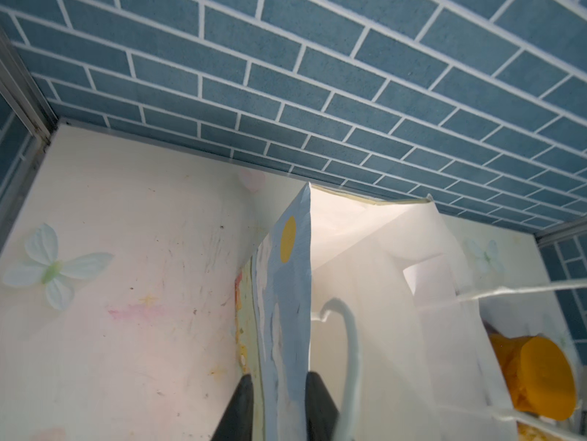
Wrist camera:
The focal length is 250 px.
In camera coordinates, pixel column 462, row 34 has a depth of 12.8 inches.
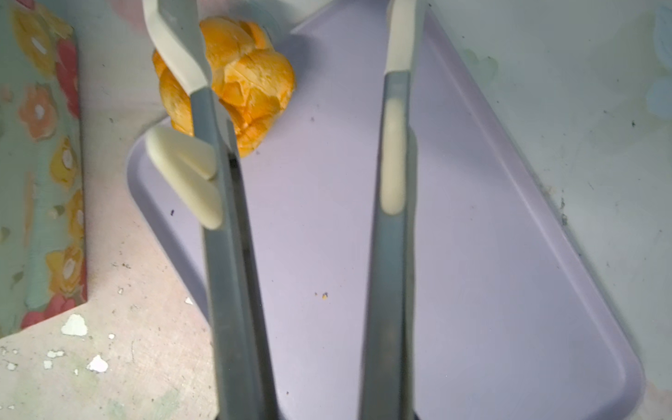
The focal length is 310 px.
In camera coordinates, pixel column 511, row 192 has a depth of 10.5 inches.
